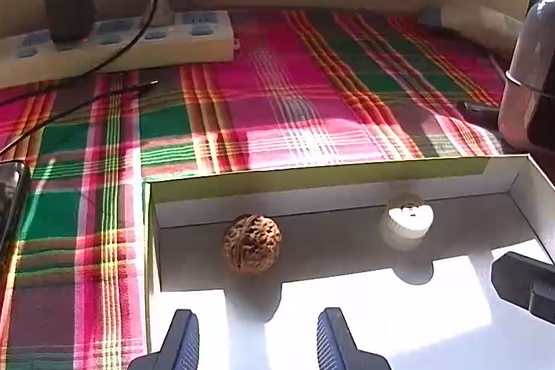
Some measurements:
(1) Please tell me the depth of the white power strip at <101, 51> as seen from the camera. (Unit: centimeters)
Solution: 33.2 cm
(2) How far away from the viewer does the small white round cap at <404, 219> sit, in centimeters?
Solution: 21.1 cm
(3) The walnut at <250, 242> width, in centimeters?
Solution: 2.7 cm
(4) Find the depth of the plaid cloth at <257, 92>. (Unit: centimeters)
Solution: 32.4 cm
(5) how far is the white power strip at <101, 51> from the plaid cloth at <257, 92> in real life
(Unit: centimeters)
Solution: 14.6 cm
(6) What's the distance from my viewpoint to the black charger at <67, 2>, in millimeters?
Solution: 309 mm
